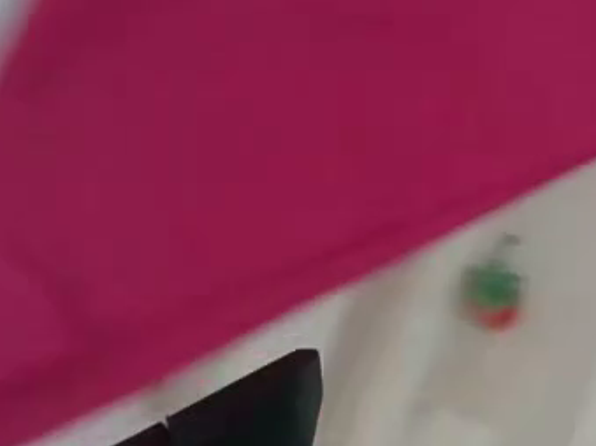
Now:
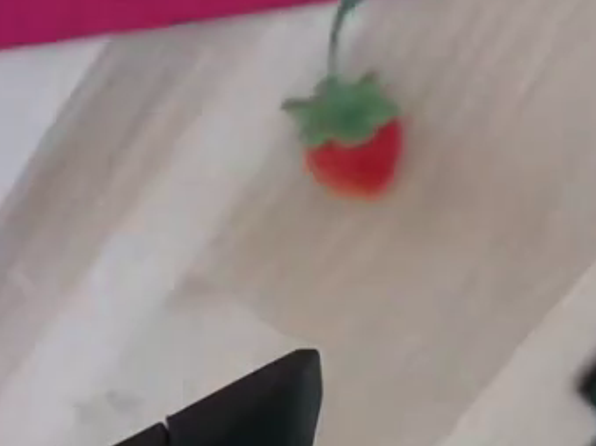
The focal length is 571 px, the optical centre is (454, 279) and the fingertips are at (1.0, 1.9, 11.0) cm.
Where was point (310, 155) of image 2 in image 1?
[472, 314]
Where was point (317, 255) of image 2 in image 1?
[484, 368]
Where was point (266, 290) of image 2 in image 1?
[460, 398]
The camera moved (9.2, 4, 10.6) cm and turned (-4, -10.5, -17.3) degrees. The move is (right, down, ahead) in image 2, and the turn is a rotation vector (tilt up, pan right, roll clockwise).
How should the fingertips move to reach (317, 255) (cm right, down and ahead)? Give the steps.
Match in image 1: (484, 368)
Lens distortion: small
With the camera's turn undone = (484, 368) rotated by (4, 10.5, 17.3) degrees = (566, 350)
Shift in x = 566 - 317 = 249 px
Pixels from centre = 566 - 454 = 112 px
Depth = (focal length * move right - pixels from centre * move ahead) / shift = (571 * 9.2 - 112 * 10.6) / 249 = (5253.2 - 1187.2) / 249 = 4066 / 249 = 16.3 cm
Right of the camera = (x - centre x) * depth / focal length = (317 - 454) * 16.3 / 571 = -3.9 cm
Down from the camera = (y - centre y) * depth / focal length = (255 - 279) * 16.3 / 571 = -0.7 cm
Offset = (right, down, depth) - fingertips = (-3.9, -0.7, 16.3) - (1.0, 1.9, 11.0) = (-4.9, -2.6, 5.3) cm
If I closed now, would that point be between the fingertips? no
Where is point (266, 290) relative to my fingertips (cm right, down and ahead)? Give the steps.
Match in image 1: (460, 398)
Lens distortion: small
With the camera's turn undone = (460, 398) rotated by (4, 10.5, 17.3) degrees = (534, 371)
Shift in x = 534 - 266 = 268 px
Pixels from centre = 534 - 454 = 80 px
Depth = (focal length * move right - pixels from centre * move ahead) / shift = (571 * 9.2 - 80 * 10.6) / 268 = (5253.2 - 848) / 268 = 4405.2 / 268 = 16.4 cm
Right of the camera = (x - centre x) * depth / focal length = (266 - 454) * 16.4 / 571 = -5.4 cm
Down from the camera = (y - centre y) * depth / focal length = (290 - 279) * 16.4 / 571 = 0.3 cm
Offset = (right, down, depth) - fingertips = (-5.4, 0.3, 16.4) - (1.0, 1.9, 11.0) = (-6.4, -1.6, 5.4) cm
If I closed now, would that point be between the fingertips? no
